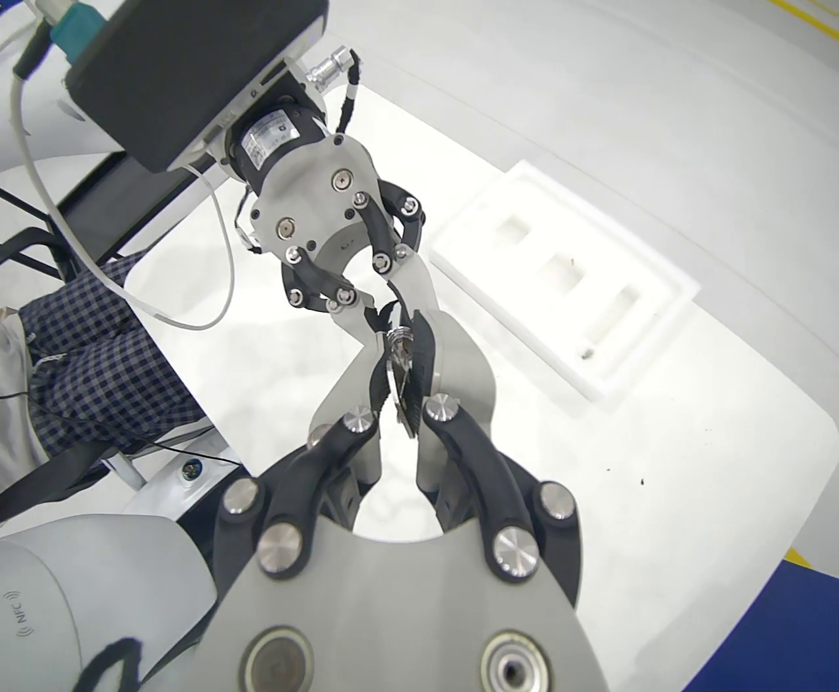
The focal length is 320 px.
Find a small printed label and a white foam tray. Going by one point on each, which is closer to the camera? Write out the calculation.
Small printed label: at (272, 134), depth ≈ 16.0 cm
White foam tray: at (498, 276), depth ≈ 42.9 cm
Compare the depths: 16.0 < 42.9
Closer to the camera: small printed label
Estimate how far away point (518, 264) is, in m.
0.432
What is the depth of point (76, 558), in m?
0.273
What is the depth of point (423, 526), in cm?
39.4
